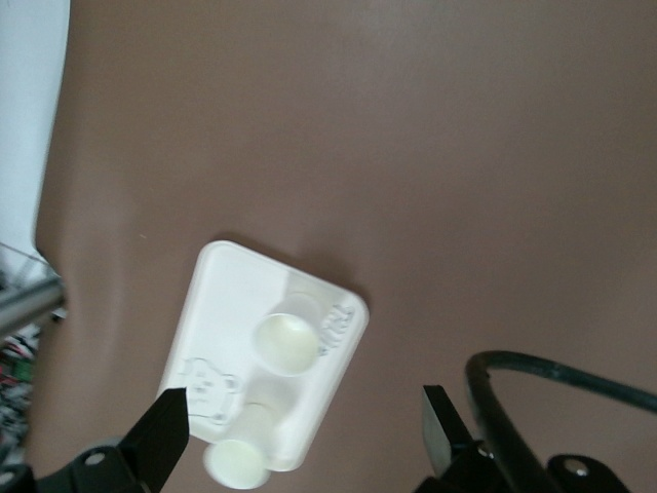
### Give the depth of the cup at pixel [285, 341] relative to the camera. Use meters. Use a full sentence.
The z-distance from the camera to the cup at pixel [285, 341] is 0.468 meters.

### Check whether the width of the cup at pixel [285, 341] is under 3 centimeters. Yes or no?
No

